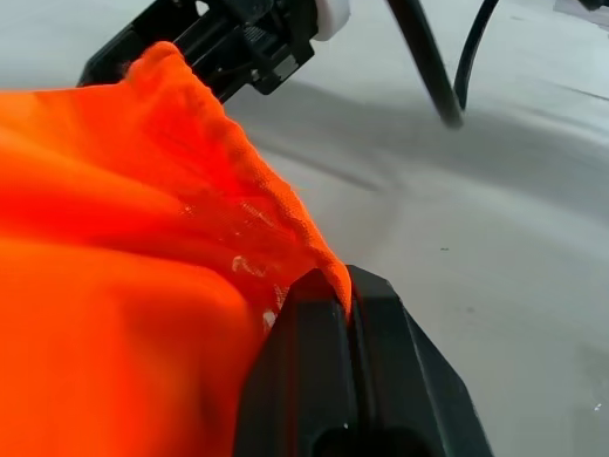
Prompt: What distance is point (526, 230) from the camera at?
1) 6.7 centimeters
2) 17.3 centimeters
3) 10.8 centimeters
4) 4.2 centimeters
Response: 2) 17.3 centimeters

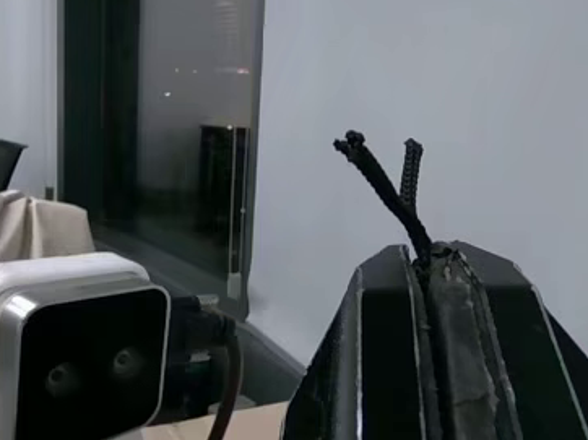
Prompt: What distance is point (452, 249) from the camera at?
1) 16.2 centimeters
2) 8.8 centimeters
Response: 2) 8.8 centimeters

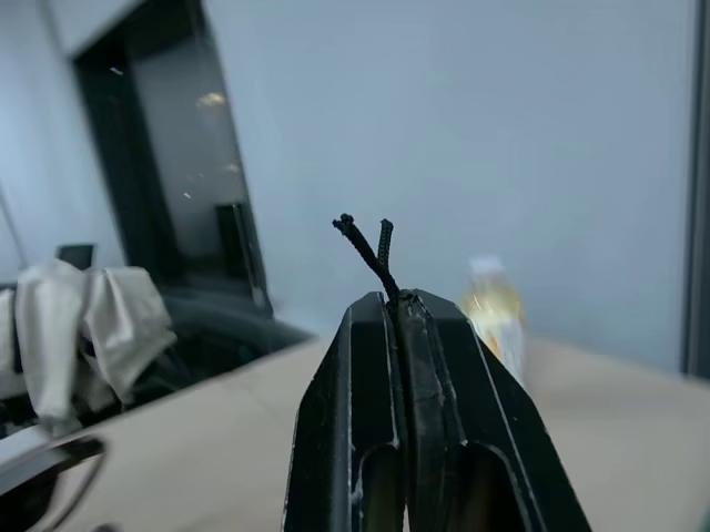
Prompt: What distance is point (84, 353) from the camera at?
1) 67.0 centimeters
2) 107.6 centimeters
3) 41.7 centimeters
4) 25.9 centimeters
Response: 2) 107.6 centimeters

